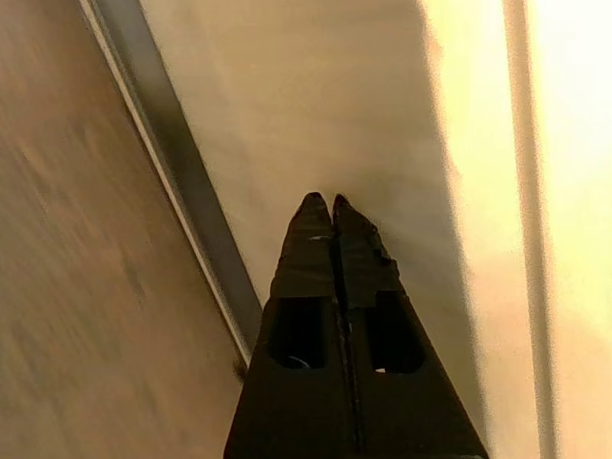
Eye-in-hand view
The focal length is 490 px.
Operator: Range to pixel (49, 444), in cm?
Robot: 49.1 centimetres
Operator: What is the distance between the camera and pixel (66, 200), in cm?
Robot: 45.5 centimetres
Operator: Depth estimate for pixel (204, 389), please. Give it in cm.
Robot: 58.1 centimetres
